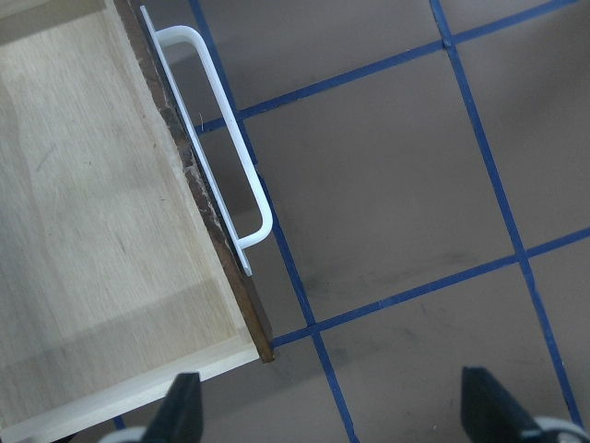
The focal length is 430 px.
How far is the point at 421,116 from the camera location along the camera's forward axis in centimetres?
45.5

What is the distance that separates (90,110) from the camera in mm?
336

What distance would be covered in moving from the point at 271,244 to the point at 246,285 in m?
0.174

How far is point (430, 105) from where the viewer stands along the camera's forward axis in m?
0.455

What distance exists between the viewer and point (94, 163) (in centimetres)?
33.6

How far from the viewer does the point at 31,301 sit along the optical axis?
0.335 metres

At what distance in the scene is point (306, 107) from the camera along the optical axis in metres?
0.456

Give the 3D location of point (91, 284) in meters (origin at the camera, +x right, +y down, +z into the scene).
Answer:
(-0.165, 0.052, 0.338)

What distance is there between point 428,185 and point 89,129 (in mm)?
329

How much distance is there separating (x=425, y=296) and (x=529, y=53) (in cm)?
28.3

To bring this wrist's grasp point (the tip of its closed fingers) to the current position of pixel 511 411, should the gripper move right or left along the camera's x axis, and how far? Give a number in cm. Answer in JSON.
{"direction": "right", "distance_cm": 4.6}

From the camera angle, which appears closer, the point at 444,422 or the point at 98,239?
the point at 98,239

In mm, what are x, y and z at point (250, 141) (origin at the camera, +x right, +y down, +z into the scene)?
(-53, -83, 458)

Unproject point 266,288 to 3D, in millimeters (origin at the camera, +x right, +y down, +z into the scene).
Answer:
(-36, 76, 463)

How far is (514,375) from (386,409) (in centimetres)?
14.5

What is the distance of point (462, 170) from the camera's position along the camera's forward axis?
457 mm

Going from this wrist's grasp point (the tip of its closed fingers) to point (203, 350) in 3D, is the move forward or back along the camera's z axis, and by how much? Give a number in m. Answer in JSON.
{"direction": "forward", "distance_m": 0.184}

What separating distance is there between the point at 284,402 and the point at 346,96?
0.339m

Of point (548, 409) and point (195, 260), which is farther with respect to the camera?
point (548, 409)

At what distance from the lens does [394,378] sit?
1.528 feet

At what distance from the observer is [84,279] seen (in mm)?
337

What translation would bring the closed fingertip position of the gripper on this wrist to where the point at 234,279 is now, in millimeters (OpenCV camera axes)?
(-54, -20, 121)

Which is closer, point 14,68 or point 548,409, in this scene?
point 14,68

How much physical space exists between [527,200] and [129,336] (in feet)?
1.363

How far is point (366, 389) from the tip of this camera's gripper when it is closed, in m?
0.337
